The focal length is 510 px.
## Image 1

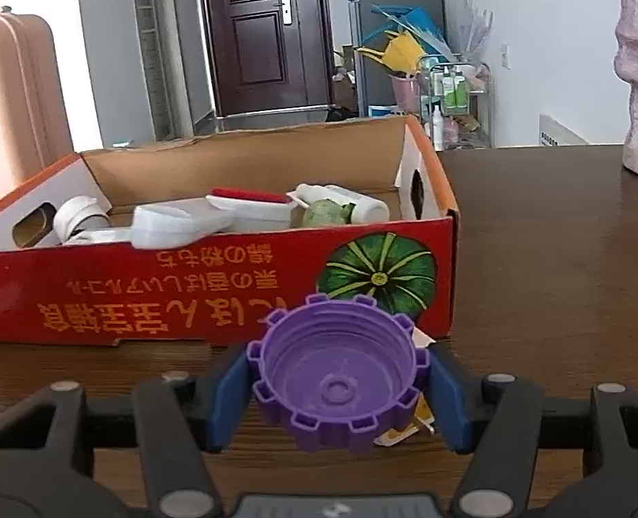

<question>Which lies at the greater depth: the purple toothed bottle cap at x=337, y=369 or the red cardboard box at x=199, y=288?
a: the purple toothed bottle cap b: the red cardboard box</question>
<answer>b: the red cardboard box</answer>
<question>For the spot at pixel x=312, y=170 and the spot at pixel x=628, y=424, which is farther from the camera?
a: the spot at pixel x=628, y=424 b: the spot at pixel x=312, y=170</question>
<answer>b: the spot at pixel x=312, y=170</answer>
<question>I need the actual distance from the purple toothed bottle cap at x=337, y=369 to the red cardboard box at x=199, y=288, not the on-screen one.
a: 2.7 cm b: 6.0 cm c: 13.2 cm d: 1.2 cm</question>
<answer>c: 13.2 cm</answer>
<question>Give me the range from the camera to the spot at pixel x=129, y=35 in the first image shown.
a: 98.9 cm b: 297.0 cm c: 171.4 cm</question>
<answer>b: 297.0 cm</answer>
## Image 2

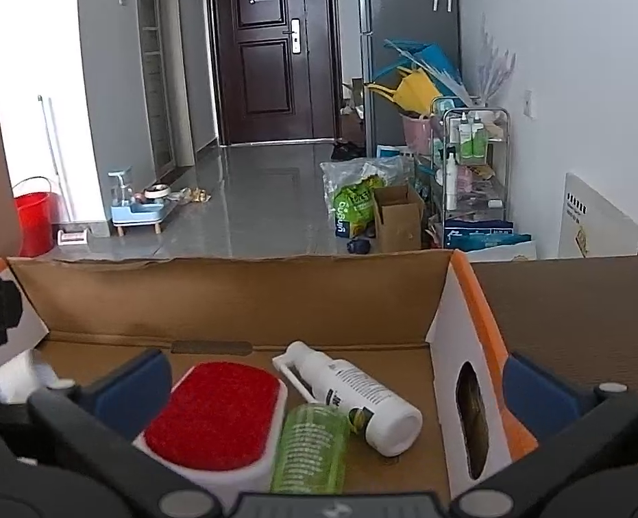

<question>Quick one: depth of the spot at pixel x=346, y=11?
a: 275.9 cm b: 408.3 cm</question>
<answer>b: 408.3 cm</answer>
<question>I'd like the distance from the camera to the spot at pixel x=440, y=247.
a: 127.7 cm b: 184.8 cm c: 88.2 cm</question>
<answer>b: 184.8 cm</answer>
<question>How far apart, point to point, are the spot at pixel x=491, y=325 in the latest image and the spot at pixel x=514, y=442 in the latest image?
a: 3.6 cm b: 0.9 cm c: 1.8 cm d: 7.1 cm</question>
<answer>d: 7.1 cm</answer>
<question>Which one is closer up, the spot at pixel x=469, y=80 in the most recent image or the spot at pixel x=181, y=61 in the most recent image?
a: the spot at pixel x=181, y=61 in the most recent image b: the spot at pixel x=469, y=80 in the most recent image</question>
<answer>b: the spot at pixel x=469, y=80 in the most recent image</answer>
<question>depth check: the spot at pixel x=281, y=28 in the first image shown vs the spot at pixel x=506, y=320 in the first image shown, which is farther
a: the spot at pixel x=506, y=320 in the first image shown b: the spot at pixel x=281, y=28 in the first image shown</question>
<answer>b: the spot at pixel x=281, y=28 in the first image shown</answer>
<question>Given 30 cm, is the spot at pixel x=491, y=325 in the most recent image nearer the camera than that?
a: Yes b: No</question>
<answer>a: Yes</answer>
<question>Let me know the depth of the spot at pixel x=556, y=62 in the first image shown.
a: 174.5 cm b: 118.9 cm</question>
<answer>b: 118.9 cm</answer>
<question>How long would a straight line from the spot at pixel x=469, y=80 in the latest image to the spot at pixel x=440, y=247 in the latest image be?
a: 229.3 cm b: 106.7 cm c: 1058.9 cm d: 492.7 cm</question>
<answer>b: 106.7 cm</answer>
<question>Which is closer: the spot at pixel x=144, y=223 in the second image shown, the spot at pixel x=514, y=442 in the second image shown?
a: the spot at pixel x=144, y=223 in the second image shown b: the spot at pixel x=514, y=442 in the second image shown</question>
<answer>b: the spot at pixel x=514, y=442 in the second image shown</answer>
